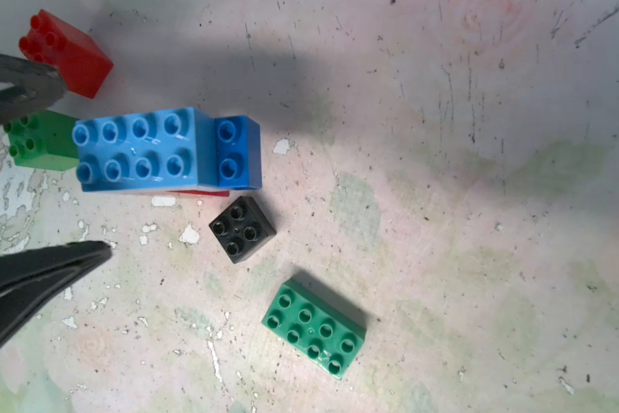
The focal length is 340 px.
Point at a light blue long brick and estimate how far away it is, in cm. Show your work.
Pixel: (141, 149)
Endpoints: (78, 153), (216, 147)
Size in the image = sqrt((216 - 78)^2 + (153 - 147)^2) = 138 px
Real size: about 6.6 cm
Distance from the camera = focal length * real size / size in the image = 340 * 6.6 / 138 = 16.3 cm
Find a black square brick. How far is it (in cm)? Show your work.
Pixel: (241, 228)
Endpoints: (220, 244), (263, 213)
Size in the image = sqrt((263 - 220)^2 + (244 - 213)^2) = 53 px
Real size: about 3.6 cm
Distance from the camera = focal length * real size / size in the image = 340 * 3.6 / 53 = 23.1 cm
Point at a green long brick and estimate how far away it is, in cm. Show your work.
Pixel: (312, 337)
Endpoints: (274, 300), (355, 357)
Size in the image = sqrt((355 - 274)^2 + (357 - 300)^2) = 99 px
Real size: about 6.2 cm
Distance from the camera = focal length * real size / size in the image = 340 * 6.2 / 99 = 21.3 cm
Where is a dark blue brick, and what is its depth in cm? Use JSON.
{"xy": [237, 149], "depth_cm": 16.5}
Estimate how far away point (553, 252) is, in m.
0.20
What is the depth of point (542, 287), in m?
0.21
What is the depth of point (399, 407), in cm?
23.6
